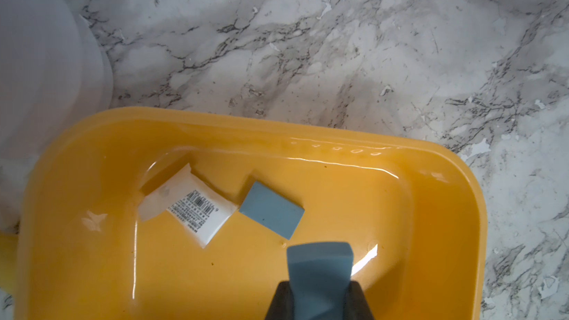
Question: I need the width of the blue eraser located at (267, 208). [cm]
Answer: The blue eraser located at (267, 208): about 2.5 centimeters.

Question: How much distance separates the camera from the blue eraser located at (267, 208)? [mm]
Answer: Close to 179 millimeters.

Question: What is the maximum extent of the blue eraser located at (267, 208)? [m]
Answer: around 0.045 meters

